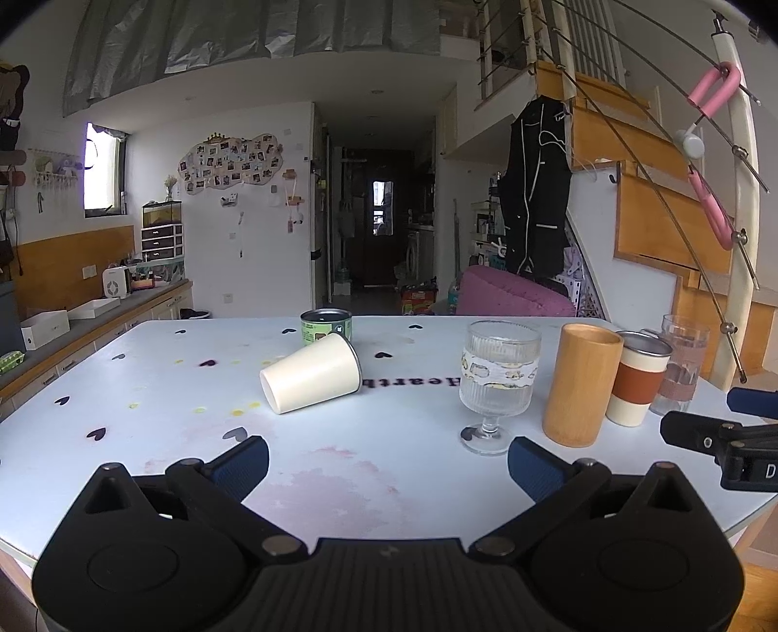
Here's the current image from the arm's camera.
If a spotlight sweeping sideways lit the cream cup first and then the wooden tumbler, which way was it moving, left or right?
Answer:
Right
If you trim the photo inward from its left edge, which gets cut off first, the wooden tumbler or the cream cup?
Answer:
The cream cup
